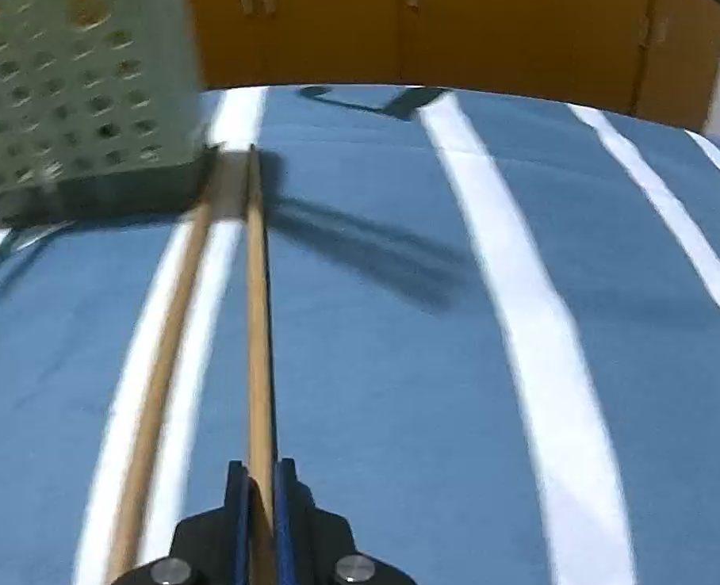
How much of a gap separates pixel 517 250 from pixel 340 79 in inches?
50.00

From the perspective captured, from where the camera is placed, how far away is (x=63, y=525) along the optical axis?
108mm

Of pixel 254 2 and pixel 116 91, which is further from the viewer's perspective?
pixel 254 2

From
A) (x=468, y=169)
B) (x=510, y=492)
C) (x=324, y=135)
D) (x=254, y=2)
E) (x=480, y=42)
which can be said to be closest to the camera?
(x=510, y=492)

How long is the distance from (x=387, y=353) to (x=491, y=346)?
37 millimetres

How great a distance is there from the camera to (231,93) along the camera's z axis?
1.058 feet

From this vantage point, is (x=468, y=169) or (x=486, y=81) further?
(x=486, y=81)

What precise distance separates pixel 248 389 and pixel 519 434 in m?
0.086

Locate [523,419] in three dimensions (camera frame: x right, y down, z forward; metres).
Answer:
(0.053, 0.038, 0.145)

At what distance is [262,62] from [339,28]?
0.779 feet

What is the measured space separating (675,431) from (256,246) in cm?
17.5

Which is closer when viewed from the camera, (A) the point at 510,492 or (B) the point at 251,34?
(A) the point at 510,492

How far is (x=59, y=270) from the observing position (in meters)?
0.187

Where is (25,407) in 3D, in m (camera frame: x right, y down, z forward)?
(-0.114, 0.038, 0.136)

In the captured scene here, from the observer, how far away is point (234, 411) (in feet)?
0.463

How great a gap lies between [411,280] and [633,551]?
0.124 metres

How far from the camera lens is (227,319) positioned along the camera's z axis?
168 mm

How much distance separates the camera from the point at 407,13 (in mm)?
1187

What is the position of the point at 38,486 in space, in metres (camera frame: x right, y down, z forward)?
(-0.096, 0.058, 0.116)

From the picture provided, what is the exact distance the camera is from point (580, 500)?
0.125 m

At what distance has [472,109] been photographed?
1.033ft

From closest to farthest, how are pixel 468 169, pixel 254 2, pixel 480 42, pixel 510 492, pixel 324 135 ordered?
pixel 510 492, pixel 468 169, pixel 324 135, pixel 254 2, pixel 480 42

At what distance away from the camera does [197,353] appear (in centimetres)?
15.6
